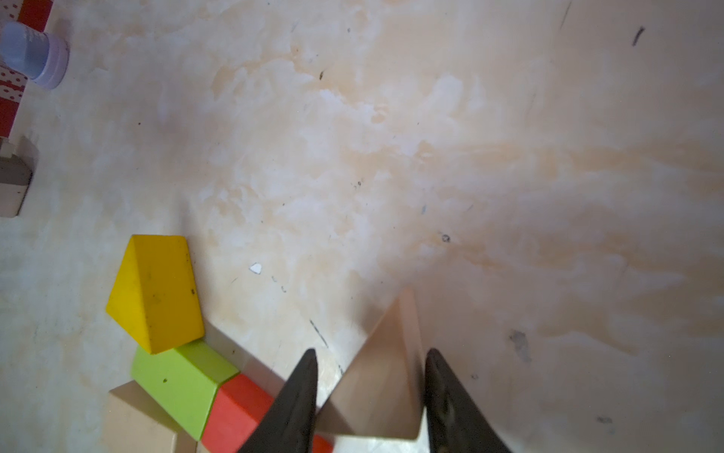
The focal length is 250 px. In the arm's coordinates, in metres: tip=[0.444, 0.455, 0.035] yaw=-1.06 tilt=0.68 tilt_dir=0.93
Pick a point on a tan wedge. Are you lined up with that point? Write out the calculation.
Tan wedge: at (379, 384)
Where the gripper would land if lowered vertically: (365, 367)
Gap right in the image ≈ 0.009 m
Gap up in the image ≈ 0.000 m
Image right, in the arm's axes = (cos(yaw), sin(yaw)) = (cos(-1.06), sin(-1.06)) = (0.489, -0.872)
Image up, in the arm's axes = (-sin(yaw), cos(yaw)) = (0.872, 0.489)
Move = gap right * image right + gap up * image up = 0.009 * (0.489, -0.872) + 0.000 * (0.872, 0.489) = (0.004, -0.008) m
Goal = tip + move = (0.444, 0.455) + (0.004, -0.008) = (0.448, 0.447) m
Length of the move = sqrt(0.004^2 + (-0.008)^2) = 0.009 m
Lined up (within 0.02 m)? 0.009 < 0.02, so yes
